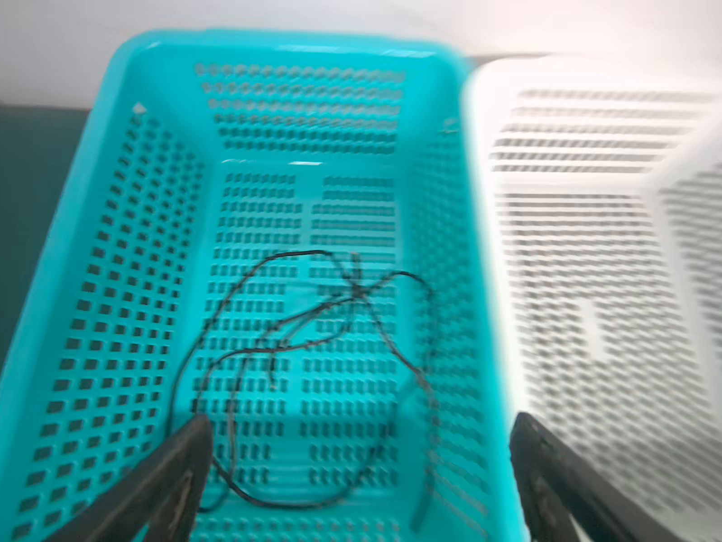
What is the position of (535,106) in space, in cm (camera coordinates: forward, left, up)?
(24.0, -14.0, 12.3)

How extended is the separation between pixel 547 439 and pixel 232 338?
24.1 cm

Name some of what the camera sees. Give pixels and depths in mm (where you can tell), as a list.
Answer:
- black cable (357, 292)
- teal basket (71, 263): 177 mm

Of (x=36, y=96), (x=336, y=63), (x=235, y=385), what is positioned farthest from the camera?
(x=36, y=96)

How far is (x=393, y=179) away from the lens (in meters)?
0.305

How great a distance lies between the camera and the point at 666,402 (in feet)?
0.831

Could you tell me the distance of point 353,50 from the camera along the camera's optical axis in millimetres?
222

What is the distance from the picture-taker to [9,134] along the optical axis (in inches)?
12.52

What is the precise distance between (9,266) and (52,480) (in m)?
0.223

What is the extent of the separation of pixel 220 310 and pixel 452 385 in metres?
0.199

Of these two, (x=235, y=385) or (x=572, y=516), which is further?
(x=235, y=385)

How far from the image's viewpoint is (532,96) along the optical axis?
0.231 metres

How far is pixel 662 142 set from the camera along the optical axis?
277mm

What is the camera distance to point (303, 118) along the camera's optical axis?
269 millimetres

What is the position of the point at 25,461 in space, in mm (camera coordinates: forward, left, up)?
(156, 170, -90)

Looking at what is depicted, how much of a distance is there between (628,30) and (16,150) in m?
0.589

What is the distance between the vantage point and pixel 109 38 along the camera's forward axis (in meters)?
0.262

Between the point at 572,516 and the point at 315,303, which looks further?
the point at 315,303
